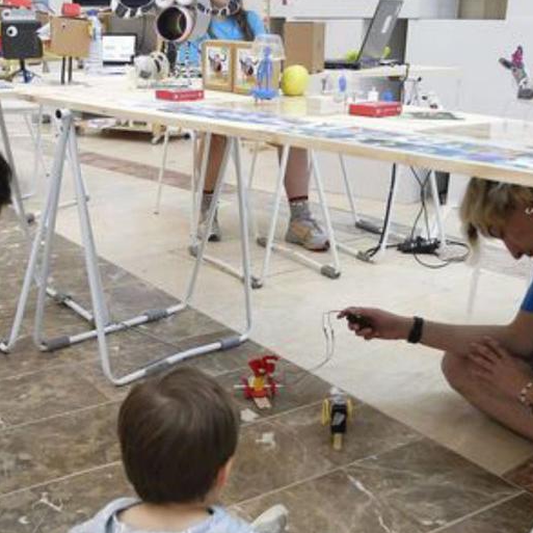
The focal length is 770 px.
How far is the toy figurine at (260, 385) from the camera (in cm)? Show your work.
Opposite edges: (271, 354), (259, 409)
Actual size ≈ 14.6 cm
Size in the image = √((271 - 259)² + (409 - 354)²) = 56 px
Depth = focal length × actual size / size in the image = 770 × 14.6 / 56 = 200.8 cm
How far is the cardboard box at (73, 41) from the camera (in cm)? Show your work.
Opposite edges: (70, 17), (70, 58)
Actual size ≈ 14.0 cm
Size in the image = 58 - 17 = 41 px
Depth = focal length × actual size / size in the image = 770 × 14.0 / 41 = 262.9 cm
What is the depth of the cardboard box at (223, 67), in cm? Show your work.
Opposite edges: (226, 41), (226, 92)
Actual size ≈ 15.9 cm
Size in the image = 92 - 41 = 51 px
Depth = focal length × actual size / size in the image = 770 × 15.9 / 51 = 240.1 cm
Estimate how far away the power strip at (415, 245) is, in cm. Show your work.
Opposite edges: (396, 245), (440, 245)
Actual size ≈ 19.1 cm
Size in the image = 440 - 396 = 44 px
Depth = focal length × actual size / size in the image = 770 × 19.1 / 44 = 334.3 cm
